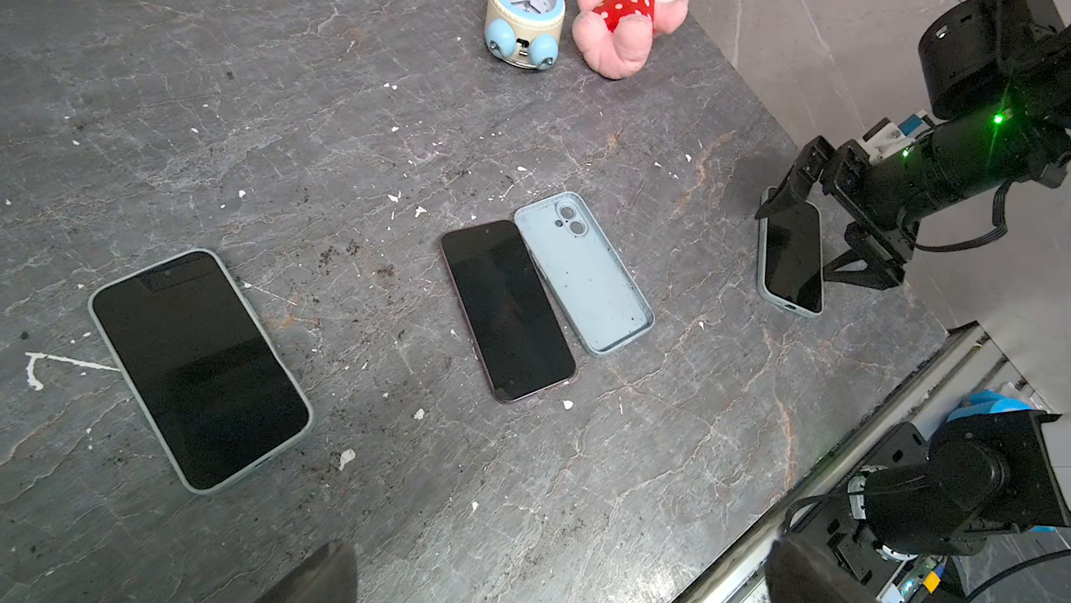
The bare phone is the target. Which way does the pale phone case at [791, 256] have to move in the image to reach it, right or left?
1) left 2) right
1

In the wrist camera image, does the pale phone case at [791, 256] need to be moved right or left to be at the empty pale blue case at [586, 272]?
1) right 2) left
2

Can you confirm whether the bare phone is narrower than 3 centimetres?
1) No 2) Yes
1

